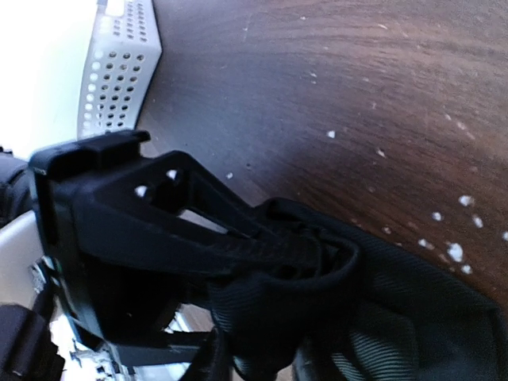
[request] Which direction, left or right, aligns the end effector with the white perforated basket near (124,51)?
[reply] Left.
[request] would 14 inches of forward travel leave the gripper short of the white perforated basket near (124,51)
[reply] No.
